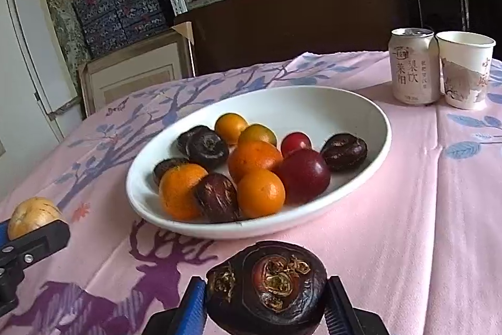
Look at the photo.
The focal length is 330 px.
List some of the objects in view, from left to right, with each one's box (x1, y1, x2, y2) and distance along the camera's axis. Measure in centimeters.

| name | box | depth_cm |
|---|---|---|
| white oval plate | [126, 86, 391, 239] | 36.0 |
| orange fruit | [159, 163, 208, 220] | 24.7 |
| orange fruit | [215, 113, 248, 145] | 33.8 |
| orange fruit | [227, 141, 283, 184] | 25.8 |
| orange fruit | [237, 169, 286, 218] | 22.6 |
| orange fruit | [238, 123, 277, 146] | 30.0 |
| red cherry tomato | [280, 132, 312, 157] | 28.7 |
| white paper cup | [436, 31, 496, 110] | 28.0 |

